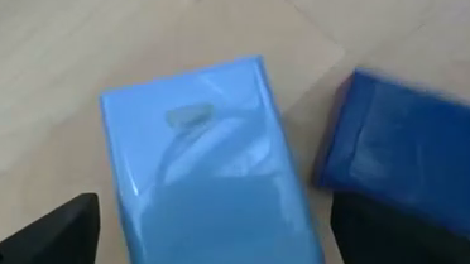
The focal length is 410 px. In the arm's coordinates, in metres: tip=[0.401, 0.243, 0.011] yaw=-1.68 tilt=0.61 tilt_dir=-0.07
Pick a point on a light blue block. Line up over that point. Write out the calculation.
Light blue block: at (221, 239)
Where the gripper would land: (214, 205)
Error right in the image ≈ 0.001 m
Error up in the image ≈ -0.009 m
Image right, in the arm's axes = (cos(yaw), sin(yaw)) = (cos(-1.68), sin(-1.68)) = (-0.109, -0.994)
Image up, in the arm's axes = (-sin(yaw), cos(yaw)) = (0.994, -0.109)
Move = error right * image right + error up * image up = 0.001 * (-0.109, -0.994) + (-0.009) * (0.994, -0.109) = (-0.009, 0.000) m
Goal = tip + move = (0.401, 0.243) + (-0.009, 0.000) = (0.392, 0.243) m
Distance to move = sqrt((-0.009)^2 + 0.000^2) = 0.009 m
Lined up already (within 0.02 m)? 0.009 < 0.02, so yes
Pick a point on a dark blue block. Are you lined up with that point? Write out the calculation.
Dark blue block: at (466, 167)
Where the gripper would land: (214, 205)
Error right in the image ≈ 0.064 m
Error up in the image ≈ 0.008 m
Image right, in the arm's axes = (cos(yaw), sin(yaw)) = (cos(-1.68), sin(-1.68)) = (-0.109, -0.994)
Image up, in the arm's axes = (-sin(yaw), cos(yaw)) = (0.994, -0.109)
Move = error right * image right + error up * image up = 0.064 * (-0.109, -0.994) + 0.008 * (0.994, -0.109) = (0.001, -0.064) m
Goal = tip + move = (0.401, 0.243) + (0.001, -0.064) = (0.402, 0.179) m
Distance to move = sqrt(0.001^2 + (-0.064)^2) = 0.064 m
Lined up (within 0.02 m)? 0.064 >= 0.02, so no
